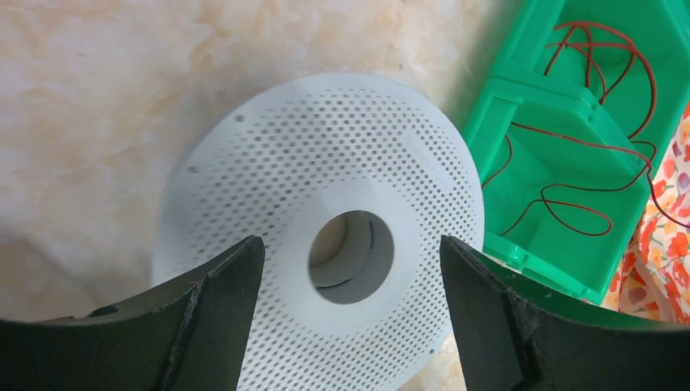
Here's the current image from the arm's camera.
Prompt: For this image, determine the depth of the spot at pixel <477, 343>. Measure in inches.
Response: 4.0

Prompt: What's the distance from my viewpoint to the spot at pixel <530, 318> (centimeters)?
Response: 7.2

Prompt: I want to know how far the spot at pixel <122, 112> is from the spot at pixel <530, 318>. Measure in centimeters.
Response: 21.3

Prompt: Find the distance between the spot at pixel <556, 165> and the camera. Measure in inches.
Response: 13.3

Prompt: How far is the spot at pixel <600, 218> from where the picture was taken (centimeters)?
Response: 31.5

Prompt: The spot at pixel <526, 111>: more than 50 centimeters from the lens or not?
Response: no

